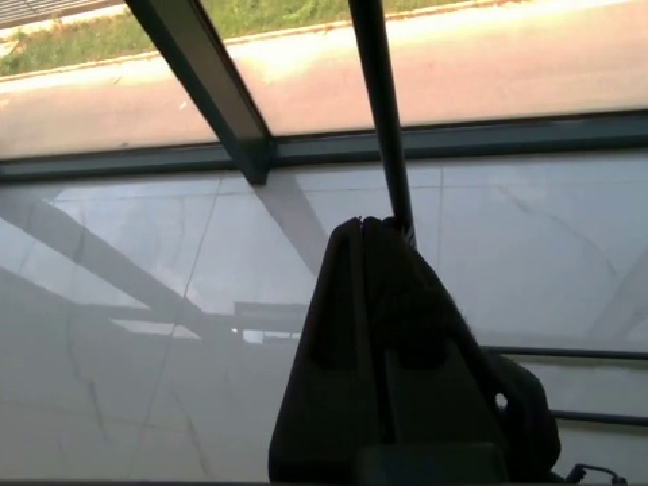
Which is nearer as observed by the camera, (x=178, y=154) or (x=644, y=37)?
(x=644, y=37)

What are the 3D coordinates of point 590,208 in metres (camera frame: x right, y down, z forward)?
(0.699, -0.090, 1.152)

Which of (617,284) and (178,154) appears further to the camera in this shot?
(178,154)

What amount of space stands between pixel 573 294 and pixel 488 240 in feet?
0.80

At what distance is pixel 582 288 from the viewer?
3.580ft

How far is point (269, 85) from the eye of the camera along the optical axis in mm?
1250

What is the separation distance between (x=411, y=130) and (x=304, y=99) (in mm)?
326

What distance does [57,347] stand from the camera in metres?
1.43

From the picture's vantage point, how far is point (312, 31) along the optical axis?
106.4 cm

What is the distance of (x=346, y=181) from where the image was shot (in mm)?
1371

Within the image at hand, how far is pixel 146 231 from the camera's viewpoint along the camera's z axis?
4.968 feet

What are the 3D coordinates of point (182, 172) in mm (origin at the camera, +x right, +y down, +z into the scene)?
(-487, -245, 1522)

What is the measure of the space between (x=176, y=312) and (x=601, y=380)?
1168 mm

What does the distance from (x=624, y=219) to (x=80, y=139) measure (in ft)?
5.59

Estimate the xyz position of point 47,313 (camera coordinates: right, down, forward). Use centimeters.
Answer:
(-94.1, 24.2, 149.4)

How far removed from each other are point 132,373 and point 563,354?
120.1 centimetres

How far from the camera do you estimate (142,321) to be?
1.40m

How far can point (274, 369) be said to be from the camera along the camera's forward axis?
4.079 ft

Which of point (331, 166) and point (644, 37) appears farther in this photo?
point (331, 166)

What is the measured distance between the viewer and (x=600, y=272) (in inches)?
43.03

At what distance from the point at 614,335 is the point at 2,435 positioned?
175.1 cm
